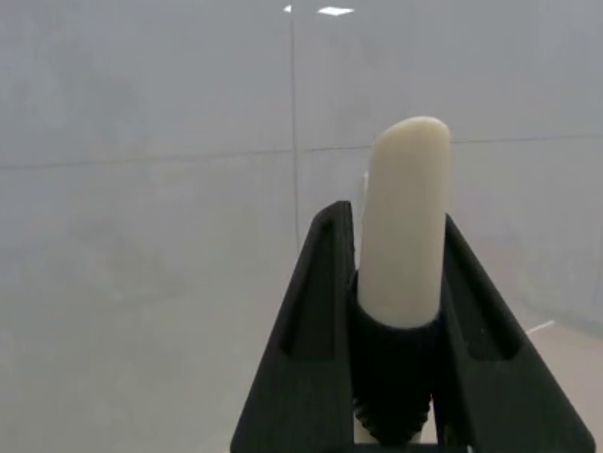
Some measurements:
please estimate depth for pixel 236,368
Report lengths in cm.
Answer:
Approximately 59.8 cm.
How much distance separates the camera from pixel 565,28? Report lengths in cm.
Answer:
It's 76.5 cm away.
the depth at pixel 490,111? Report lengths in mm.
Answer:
That's 722 mm.
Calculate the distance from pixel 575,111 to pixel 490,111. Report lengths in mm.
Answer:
About 216 mm, straight-line.
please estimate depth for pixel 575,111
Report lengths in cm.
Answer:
About 81.3 cm.
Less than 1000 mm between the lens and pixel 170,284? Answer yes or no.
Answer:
yes
